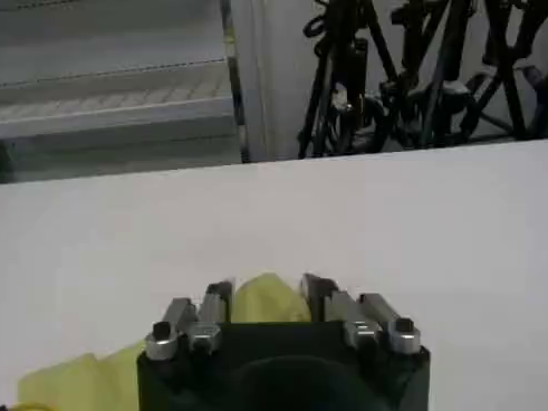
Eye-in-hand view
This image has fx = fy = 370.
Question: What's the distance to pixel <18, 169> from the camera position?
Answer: 125.2 centimetres

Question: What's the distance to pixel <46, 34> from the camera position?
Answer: 107.4 centimetres

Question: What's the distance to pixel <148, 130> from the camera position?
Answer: 119.8 centimetres

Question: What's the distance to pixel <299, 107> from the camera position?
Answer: 130.4 centimetres

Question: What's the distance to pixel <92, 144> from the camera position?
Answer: 122.3 centimetres

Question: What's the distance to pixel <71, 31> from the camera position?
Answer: 107.1 centimetres

